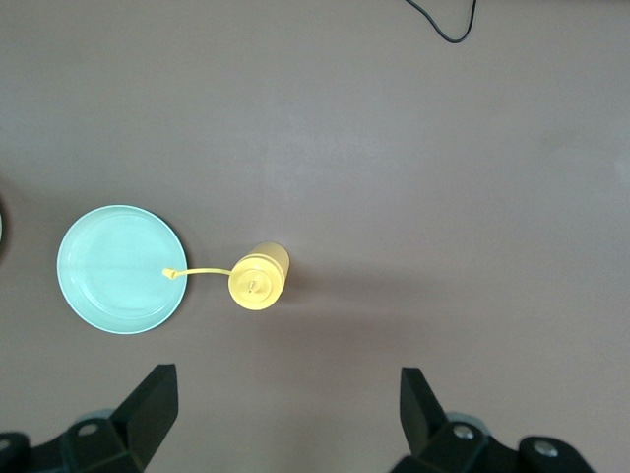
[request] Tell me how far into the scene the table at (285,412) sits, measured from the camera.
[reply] 62.1 cm
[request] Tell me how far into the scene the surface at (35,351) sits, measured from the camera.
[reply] 61.1 cm
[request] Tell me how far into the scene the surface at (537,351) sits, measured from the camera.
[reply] 61.2 cm
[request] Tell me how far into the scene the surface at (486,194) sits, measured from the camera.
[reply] 58.9 cm
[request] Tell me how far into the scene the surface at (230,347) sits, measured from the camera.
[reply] 61.1 cm
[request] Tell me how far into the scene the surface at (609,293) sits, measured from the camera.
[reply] 60.4 cm
